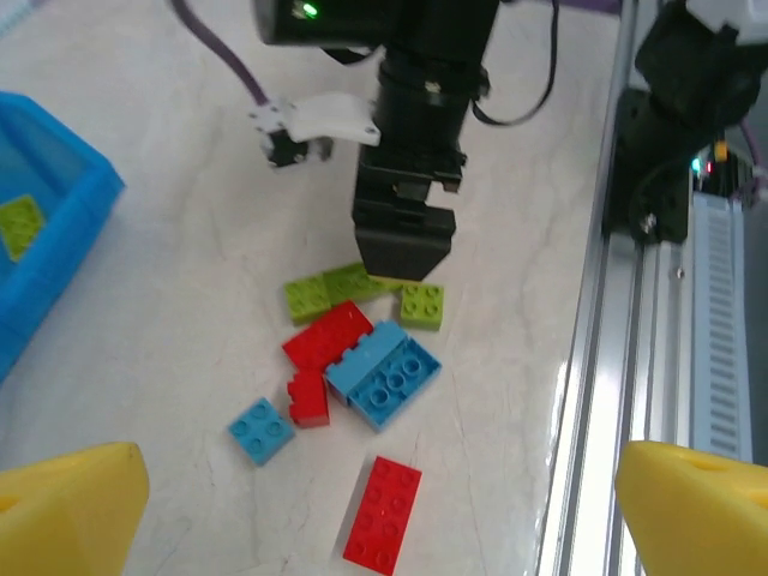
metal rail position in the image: column 624, row 361
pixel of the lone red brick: column 384, row 510
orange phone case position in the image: Not found
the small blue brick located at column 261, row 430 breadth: 3.3cm
